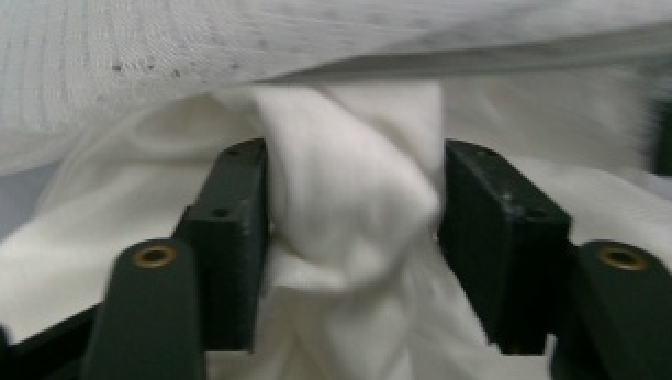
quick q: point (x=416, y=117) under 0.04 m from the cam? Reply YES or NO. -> NO.
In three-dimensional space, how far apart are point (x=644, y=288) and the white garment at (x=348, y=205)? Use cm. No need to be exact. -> 5 cm.
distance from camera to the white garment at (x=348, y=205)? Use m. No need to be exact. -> 0.09 m.
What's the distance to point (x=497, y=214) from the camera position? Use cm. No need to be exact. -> 8 cm.
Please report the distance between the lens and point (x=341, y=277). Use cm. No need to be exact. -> 9 cm.
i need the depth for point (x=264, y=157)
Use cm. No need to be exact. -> 9 cm.
